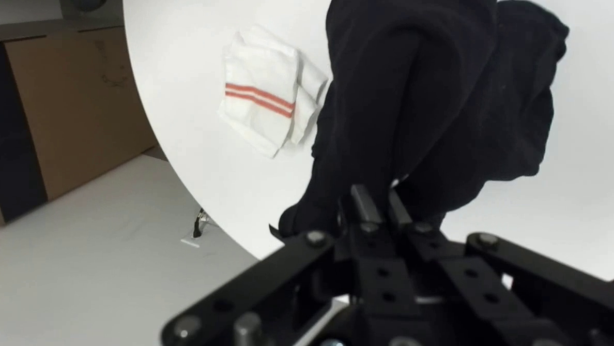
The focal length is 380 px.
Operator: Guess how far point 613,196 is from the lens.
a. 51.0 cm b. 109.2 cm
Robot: a.
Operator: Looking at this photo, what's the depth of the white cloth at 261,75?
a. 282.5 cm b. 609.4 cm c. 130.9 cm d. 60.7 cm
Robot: d.
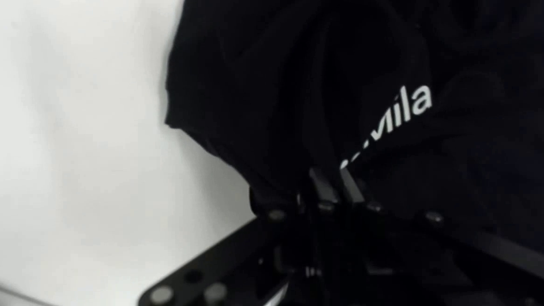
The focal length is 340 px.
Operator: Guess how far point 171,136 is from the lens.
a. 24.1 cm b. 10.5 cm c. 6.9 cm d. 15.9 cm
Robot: a.
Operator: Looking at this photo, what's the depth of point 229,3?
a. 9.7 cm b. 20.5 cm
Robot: b.
